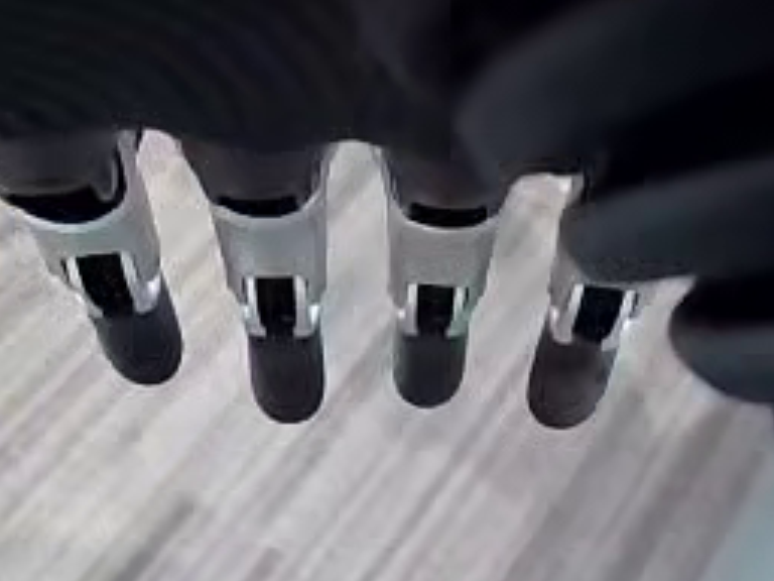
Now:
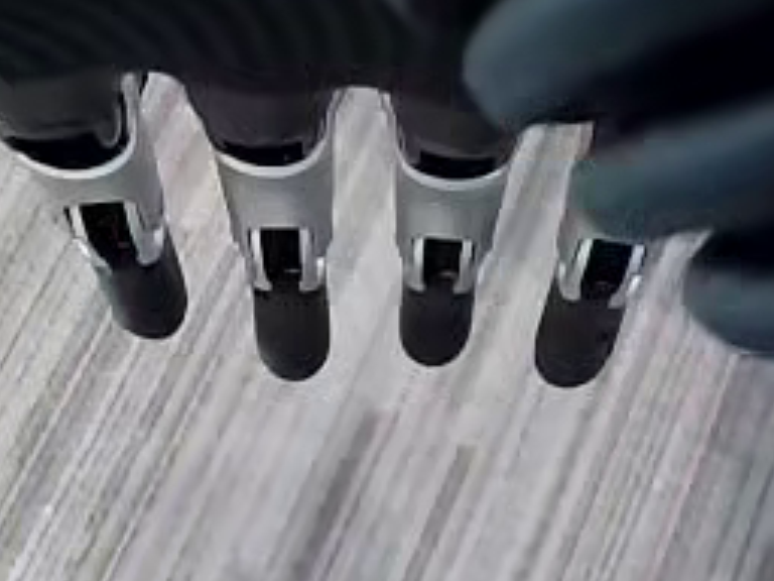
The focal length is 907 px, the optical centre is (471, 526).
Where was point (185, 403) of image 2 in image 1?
[6, 447]
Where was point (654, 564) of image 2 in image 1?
out of view
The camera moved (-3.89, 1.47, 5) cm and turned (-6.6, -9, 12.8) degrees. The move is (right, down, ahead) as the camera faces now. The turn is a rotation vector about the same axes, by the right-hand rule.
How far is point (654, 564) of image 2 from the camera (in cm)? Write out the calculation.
Same point in image 1: out of view, so can't triangulate
Depth by eye ≈ 63.4 cm
